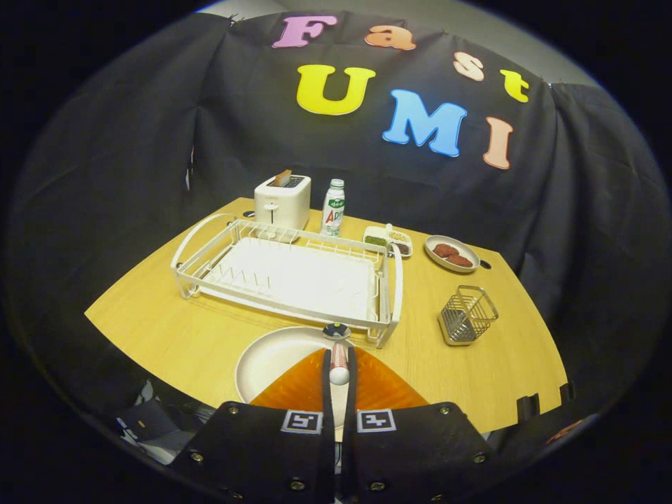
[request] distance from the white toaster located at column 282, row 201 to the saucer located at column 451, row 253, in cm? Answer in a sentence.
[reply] Taking depth into account, the white toaster located at column 282, row 201 and the saucer located at column 451, row 253 are 53.8 cm apart.
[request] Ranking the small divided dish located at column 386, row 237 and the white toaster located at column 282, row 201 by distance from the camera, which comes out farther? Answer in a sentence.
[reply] Between the white toaster located at column 282, row 201 and the small divided dish located at column 386, row 237, the one that lies farther from the camera is the small divided dish.
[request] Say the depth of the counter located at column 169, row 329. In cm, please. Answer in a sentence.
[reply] The counter located at column 169, row 329 appears at a camera distance of 30.5 cm.
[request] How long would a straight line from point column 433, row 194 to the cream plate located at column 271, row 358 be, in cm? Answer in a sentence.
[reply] The straight-line distance between point column 433, row 194 and the cream plate located at column 271, row 358 is 96.4 cm.
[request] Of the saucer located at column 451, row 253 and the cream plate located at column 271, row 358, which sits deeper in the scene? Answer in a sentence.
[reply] Of the saucer located at column 451, row 253 and the cream plate located at column 271, row 358, the more distant from the viewpoint is the saucer.
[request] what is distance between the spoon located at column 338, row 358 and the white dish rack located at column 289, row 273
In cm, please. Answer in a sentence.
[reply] Measured in 3D, the distance from the spoon located at column 338, row 358 to the white dish rack located at column 289, row 273 is 38.4 cm.
